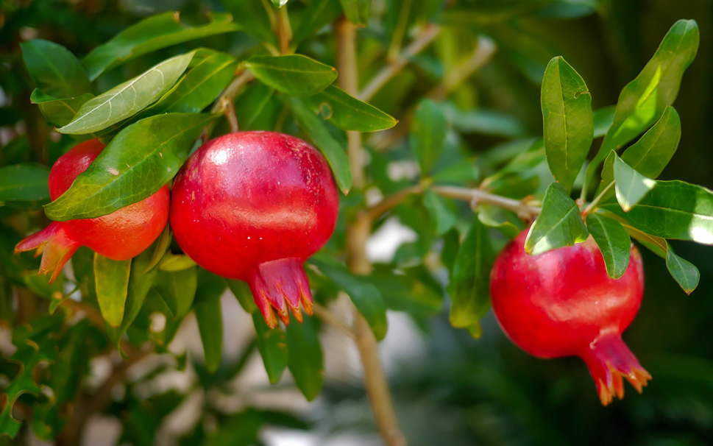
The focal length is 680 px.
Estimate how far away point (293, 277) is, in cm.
27.4
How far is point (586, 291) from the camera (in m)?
0.285
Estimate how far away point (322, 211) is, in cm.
27.6
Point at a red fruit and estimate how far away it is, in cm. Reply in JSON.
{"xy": [256, 214], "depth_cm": 25.9}
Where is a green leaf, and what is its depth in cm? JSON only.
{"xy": [130, 166], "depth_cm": 25.7}
